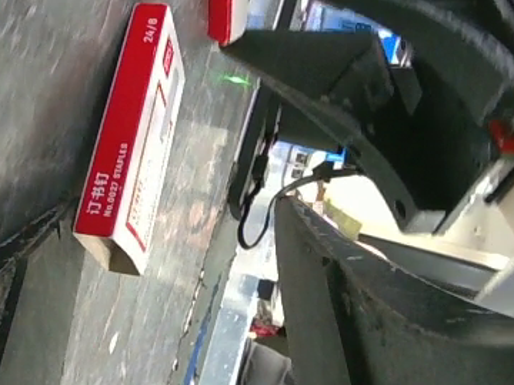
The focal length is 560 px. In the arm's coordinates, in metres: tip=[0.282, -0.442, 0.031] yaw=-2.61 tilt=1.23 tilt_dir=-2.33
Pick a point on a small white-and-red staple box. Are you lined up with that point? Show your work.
Small white-and-red staple box: at (117, 210)
Spot straight below the gripper: (85, 184)
Error right in the image ≈ -0.023 m, after correcting for the viewing angle (in raw pixels, the point is right of the landing spot)
Error up in the image ≈ 0.017 m, after correcting for the viewing angle (in raw pixels, the point is below the landing spot)
Image right, in the arm's axes = (cos(yaw), sin(yaw)) = (cos(-2.61), sin(-2.61)) = (-0.862, -0.507)
Image up, in the arm's axes = (-sin(yaw), cos(yaw)) = (0.507, -0.862)
Move = error right · image right + error up · image up = -0.023 · (-0.862, -0.507) + 0.017 · (0.507, -0.862) = (0.028, -0.003) m
New position = tip + move = (0.282, -0.442) + (0.028, -0.003) = (0.310, -0.445) m
Length of the move = √(0.028² + (-0.003)²) = 0.028 m
Lined up (within 0.02 m)? 0.028 ≥ 0.02, so no
